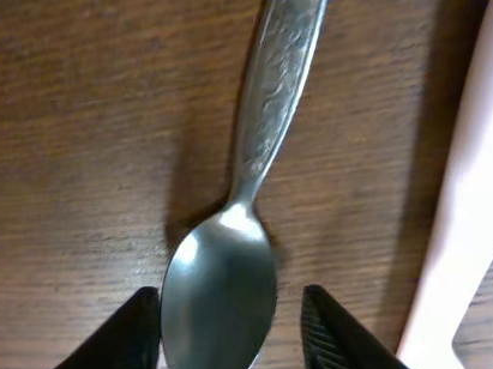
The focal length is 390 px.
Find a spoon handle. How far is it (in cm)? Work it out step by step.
Position in the image: (293, 16)
Edges: (249, 66), (304, 82)
Apparent size = √((304 − 249)² + (82 − 66)²) = 57 px
True size ≈ 1.2 cm
Distance = focal length × true size ÷ apparent size = 390 × 1.2 ÷ 57 = 8.2 cm
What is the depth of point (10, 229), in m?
0.105
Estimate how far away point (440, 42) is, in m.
0.075
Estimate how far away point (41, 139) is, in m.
0.092
